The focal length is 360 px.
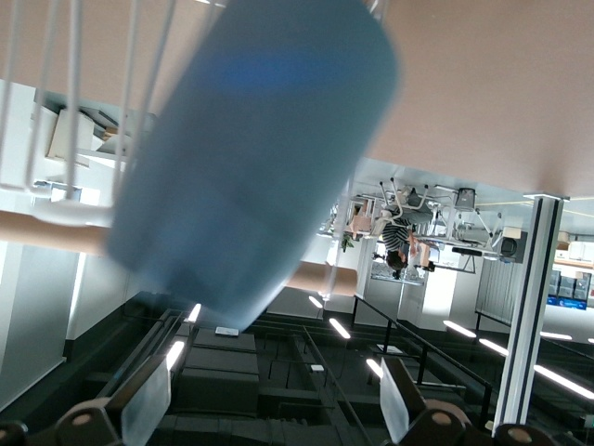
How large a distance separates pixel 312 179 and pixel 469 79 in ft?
0.88

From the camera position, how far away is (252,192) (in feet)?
0.33

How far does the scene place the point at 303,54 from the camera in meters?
0.10

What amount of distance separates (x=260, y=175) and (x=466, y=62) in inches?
9.98

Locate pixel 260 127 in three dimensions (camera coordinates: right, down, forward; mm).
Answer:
(-11, -27, 99)

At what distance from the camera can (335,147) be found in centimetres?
10.7

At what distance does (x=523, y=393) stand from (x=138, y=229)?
79.6 centimetres

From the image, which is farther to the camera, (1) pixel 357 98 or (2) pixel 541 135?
(2) pixel 541 135

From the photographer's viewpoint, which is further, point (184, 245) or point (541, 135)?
point (541, 135)

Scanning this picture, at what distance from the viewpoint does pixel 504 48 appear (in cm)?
25.2

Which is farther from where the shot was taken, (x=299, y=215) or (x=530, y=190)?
(x=530, y=190)

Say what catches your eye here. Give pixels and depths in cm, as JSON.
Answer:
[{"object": "tapered light-blue plastic cup", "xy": [255, 153], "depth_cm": 9.9}, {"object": "rack", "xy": [74, 104], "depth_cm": 36.2}, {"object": "light wooden dowel", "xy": [47, 230], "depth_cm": 16.0}]

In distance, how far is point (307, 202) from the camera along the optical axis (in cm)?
10.9

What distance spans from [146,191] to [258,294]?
44mm

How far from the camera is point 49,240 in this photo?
0.525 feet

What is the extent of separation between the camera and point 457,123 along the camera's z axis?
0.41 meters

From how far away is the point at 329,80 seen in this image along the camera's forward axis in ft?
0.33

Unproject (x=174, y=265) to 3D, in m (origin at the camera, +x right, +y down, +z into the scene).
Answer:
(-0.035, 0.011, 0.101)
